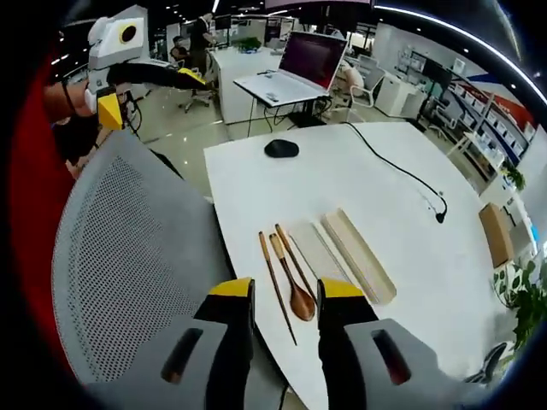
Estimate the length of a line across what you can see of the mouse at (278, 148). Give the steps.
Physical span: about 10.0 cm
Edges: (264, 148), (298, 148)
Span in pixels = 298 - 264 = 34 px
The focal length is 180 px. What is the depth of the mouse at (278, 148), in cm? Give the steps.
Depth = focal length * physical span / span in pixels = 180 * 10.0 / 34 = 52.9 cm
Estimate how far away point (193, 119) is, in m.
2.09
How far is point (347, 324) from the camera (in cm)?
5.8
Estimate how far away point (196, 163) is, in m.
1.55
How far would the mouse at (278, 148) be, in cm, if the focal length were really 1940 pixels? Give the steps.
Depth = focal length * physical span / span in pixels = 1940 * 10.0 / 34 = 570.6 cm
